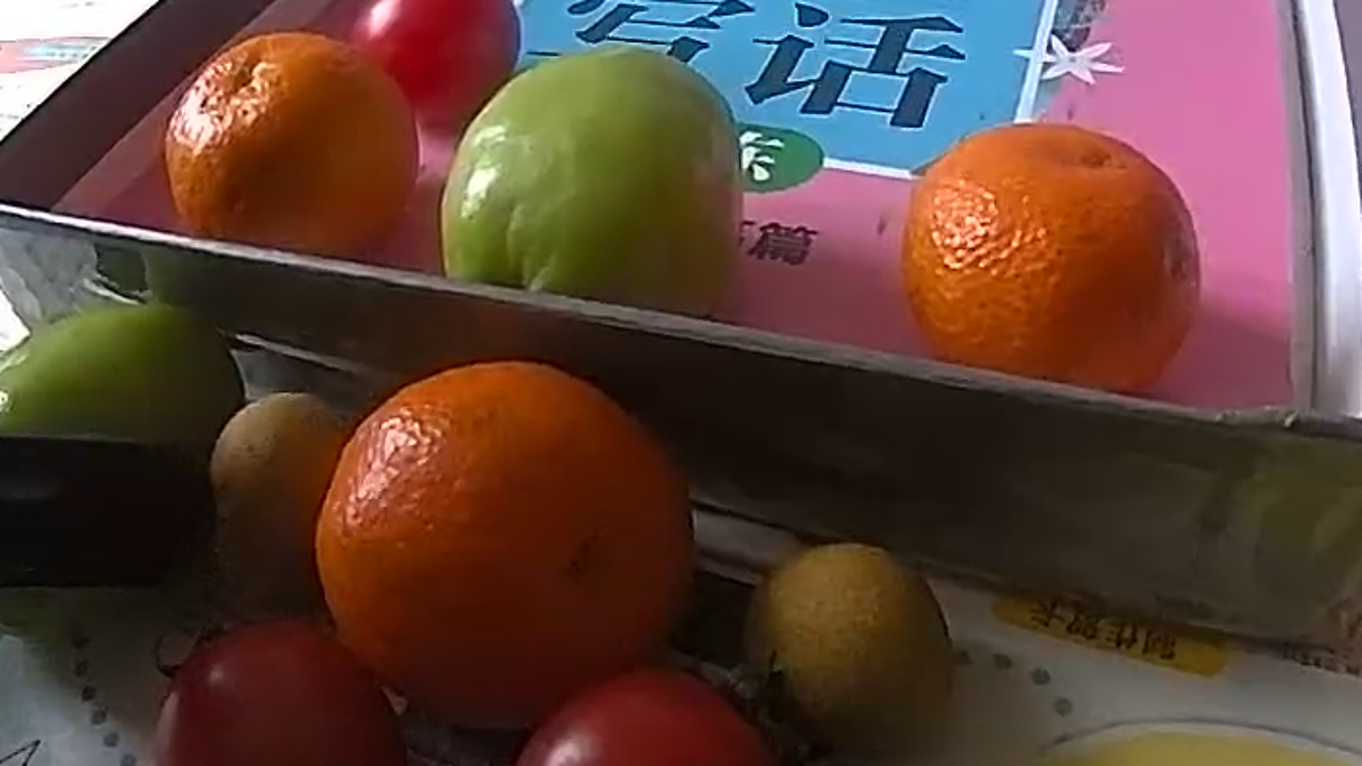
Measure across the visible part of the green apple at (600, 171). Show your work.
Real size ≈ 3.7 cm
Endpoints: (459, 151), (742, 192)
Size in pixels = sqrt((742 - 459)^2 + (192 - 151)^2) = 286 px
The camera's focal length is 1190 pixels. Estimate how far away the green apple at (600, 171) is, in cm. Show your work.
Distance = focal length * real size / size in pixels = 1190 * 3.7 / 286 = 15.4 cm
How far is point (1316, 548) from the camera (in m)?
0.12
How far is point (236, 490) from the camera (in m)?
0.15
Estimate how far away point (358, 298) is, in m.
0.15
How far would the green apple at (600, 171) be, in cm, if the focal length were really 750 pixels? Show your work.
Distance = focal length * real size / size in pixels = 750 * 3.7 / 286 = 9.7 cm
